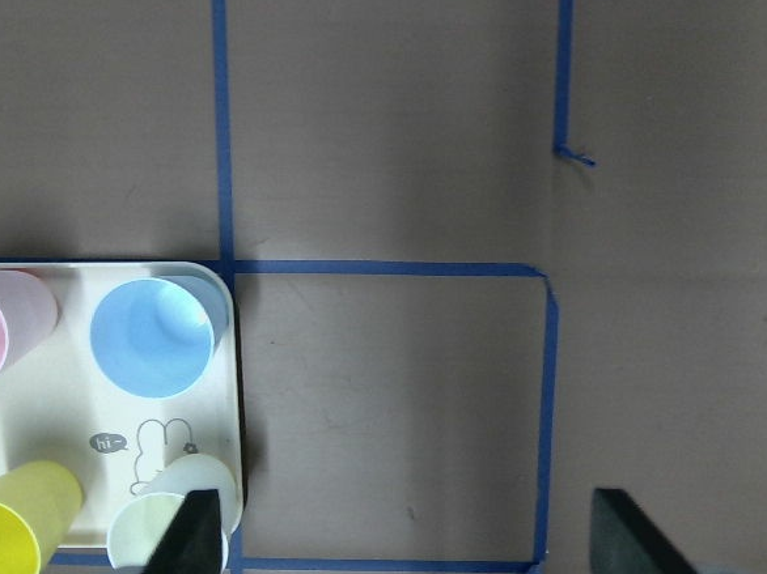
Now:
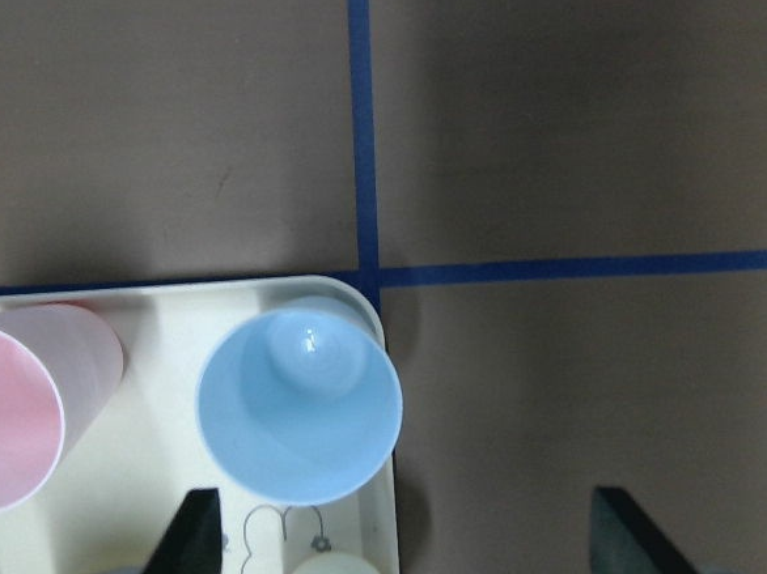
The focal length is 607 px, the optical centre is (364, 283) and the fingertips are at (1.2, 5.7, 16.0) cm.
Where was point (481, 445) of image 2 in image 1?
[303, 388]
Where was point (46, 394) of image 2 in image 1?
[3, 331]
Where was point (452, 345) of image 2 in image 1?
[283, 317]
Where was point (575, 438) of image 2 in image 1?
[373, 388]
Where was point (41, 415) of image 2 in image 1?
out of view
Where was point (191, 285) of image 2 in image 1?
[104, 263]
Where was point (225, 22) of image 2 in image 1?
[132, 90]
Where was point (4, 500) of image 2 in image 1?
out of view
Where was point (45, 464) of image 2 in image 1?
out of view
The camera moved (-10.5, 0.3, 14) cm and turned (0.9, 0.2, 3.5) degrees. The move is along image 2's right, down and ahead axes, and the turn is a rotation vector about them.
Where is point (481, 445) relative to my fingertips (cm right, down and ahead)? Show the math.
Match in image 1: (303, 388)
Lens distortion: small
Without the rotation = (303, 388) rotated by (-0.9, -0.2, -3.5) degrees = (308, 401)
Shift in x = 308 - 481 = -173 px
Pixels from centre = 308 - 364 = -56 px
Depth = (focal length * move right - pixels from centre * move ahead) / shift = (607 * (-10.5) - (-56) * 14) / (-173) = (-6373.5 - (-784)) / (-173) = -5589.5 / (-173) = 32.3 cm
Right of the camera = (x - centre x) * depth / focal length = (481 - 364) * 32.3 / 607 = 6.2 cm
Down from the camera = (y - centre y) * depth / focal length = (445 - 283) * 32.3 / 607 = 8.6 cm
From the fingertips = (right, down, depth) - fingertips = (6.2, 8.6, 32.3) - (1.2, 5.7, 16.0) = (5.0, 2.9, 16.3) cm
Between the fingers? no
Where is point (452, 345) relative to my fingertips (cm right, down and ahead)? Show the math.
Match in image 1: (283, 317)
Lens distortion: small
Without the rotation = (283, 317) rotated by (-0.9, -0.2, -3.5) degrees = (283, 332)
Shift in x = 283 - 452 = -169 px
Pixels from centre = 283 - 364 = -81 px
Depth = (focal length * move right - pixels from centre * move ahead) / shift = (607 * (-10.5) - (-81) * 14) / (-169) = (-6373.5 - (-1134)) / (-169) = -5239.5 / (-169) = 31.0 cm
Right of the camera = (x - centre x) * depth / focal length = (452 - 364) * 31.0 / 607 = 4.5 cm
Down from the camera = (y - centre y) * depth / focal length = (345 - 283) * 31.0 / 607 = 3.2 cm
From the fingertips = (right, down, depth) - fingertips = (4.5, 3.2, 31.0) - (1.2, 5.7, 16.0) = (3.3, -2.5, 15.0) cm
Between the fingers? no
